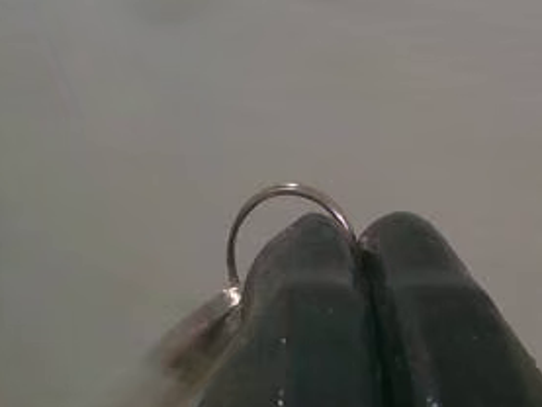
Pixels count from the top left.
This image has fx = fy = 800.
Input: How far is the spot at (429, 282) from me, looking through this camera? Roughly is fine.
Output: 3in
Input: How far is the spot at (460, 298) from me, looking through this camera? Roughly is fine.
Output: 3in
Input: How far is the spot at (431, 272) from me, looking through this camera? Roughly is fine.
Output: 3in
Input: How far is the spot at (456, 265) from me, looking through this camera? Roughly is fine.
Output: 3in
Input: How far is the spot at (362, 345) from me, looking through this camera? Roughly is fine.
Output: 3in
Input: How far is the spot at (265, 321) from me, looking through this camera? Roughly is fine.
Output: 3in
